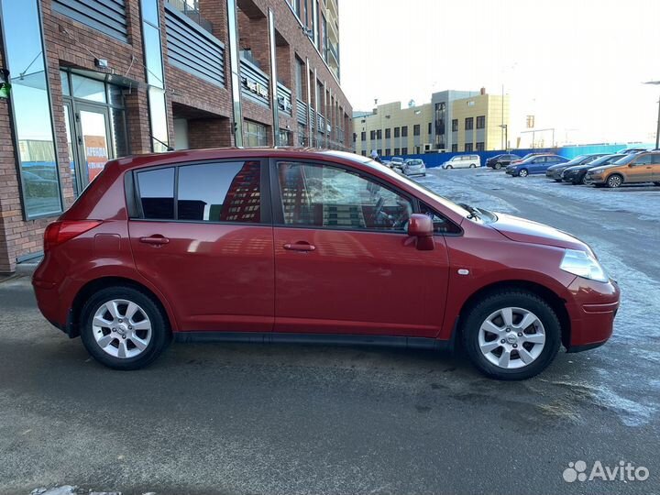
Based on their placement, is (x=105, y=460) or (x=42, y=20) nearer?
(x=105, y=460)

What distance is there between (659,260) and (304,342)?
6699 millimetres

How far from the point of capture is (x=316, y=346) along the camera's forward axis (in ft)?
15.3

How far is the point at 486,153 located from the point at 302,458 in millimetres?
70453

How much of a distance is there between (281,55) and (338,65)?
3551 cm

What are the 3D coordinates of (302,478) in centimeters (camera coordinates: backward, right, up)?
(-275, -15, -126)

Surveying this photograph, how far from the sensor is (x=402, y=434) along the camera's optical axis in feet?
10.4

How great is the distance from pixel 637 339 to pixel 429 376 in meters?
2.17

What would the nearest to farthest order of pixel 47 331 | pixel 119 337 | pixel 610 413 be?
1. pixel 610 413
2. pixel 119 337
3. pixel 47 331

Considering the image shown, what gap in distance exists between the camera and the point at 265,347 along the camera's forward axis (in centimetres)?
467

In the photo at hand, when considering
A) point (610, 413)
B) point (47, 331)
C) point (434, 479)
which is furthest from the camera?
point (47, 331)

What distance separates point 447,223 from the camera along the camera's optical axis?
3.80m

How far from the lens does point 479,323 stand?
12.3ft

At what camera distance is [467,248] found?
3.71 metres

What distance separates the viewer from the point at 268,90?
64.5 feet

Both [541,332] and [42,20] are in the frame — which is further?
[42,20]

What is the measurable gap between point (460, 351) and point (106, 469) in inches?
115

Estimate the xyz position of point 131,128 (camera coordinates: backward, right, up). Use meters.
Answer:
(-10.25, -4.04, 2.42)

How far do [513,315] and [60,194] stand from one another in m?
7.35

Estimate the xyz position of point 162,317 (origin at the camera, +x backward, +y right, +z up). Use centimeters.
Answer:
(-407, -135, -57)

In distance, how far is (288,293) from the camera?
3887mm

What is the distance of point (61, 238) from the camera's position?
4.07 meters

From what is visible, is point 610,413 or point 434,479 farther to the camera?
point 610,413
